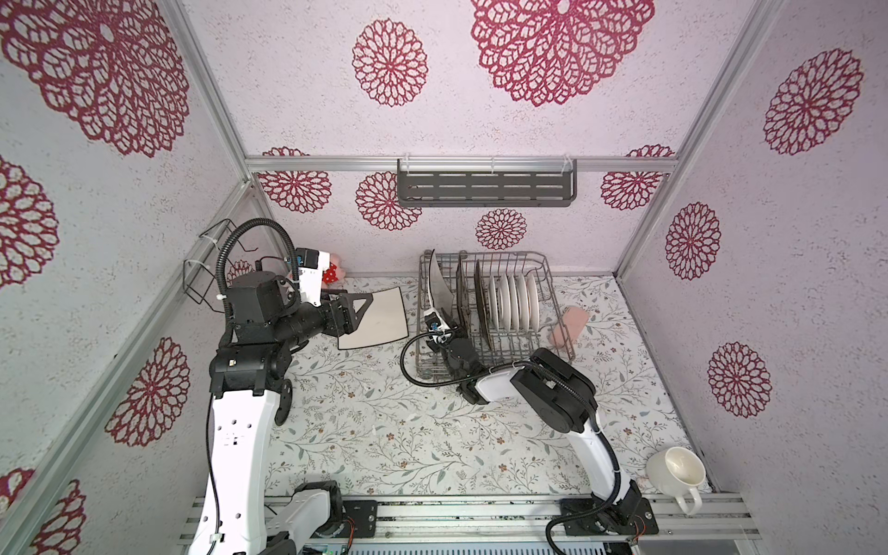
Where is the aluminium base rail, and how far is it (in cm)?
(409, 519), 76.5 cm
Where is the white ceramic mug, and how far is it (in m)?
(678, 471), 0.816 m
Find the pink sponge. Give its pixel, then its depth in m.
(574, 318), 1.096 m
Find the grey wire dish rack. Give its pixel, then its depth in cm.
(501, 331), 107.7 cm
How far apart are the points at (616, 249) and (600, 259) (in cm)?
6.4
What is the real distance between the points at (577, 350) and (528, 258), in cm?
35.9
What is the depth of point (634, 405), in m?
0.931
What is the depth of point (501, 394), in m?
0.721
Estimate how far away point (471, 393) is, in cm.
79.3
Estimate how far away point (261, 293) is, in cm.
46.2
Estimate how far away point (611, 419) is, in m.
0.895
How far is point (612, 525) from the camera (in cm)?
66.2
